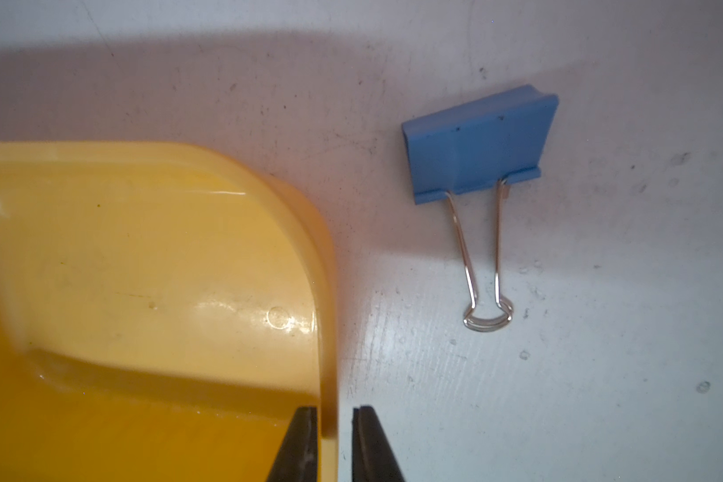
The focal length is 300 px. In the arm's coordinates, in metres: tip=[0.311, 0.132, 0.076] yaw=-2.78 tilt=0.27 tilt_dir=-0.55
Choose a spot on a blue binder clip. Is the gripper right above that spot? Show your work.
Blue binder clip: pixel (474, 146)
Spot straight below the gripper: (366, 324)
Error right in the picture ≈ 0.041 m
Error up in the picture ≈ 0.083 m
Picture right, in the arm's axes = (cos(yaw), sin(yaw)) = (cos(-2.78), sin(-2.78)) = (-0.935, -0.354)
Picture up, in the arm's axes = (-sin(yaw), cos(yaw)) = (0.354, -0.935)
Move = error right × picture right + error up × picture up = 0.041 × (-0.935, -0.354) + 0.083 × (0.354, -0.935) = (-0.009, -0.092) m
Goal = tip + move = (0.311, 0.132) + (-0.009, -0.092) = (0.302, 0.040) m
Length of the move = √((-0.009)² + (-0.092)²) = 0.092 m
Lined up (within 0.02 m)? 0.092 ≥ 0.02, so no
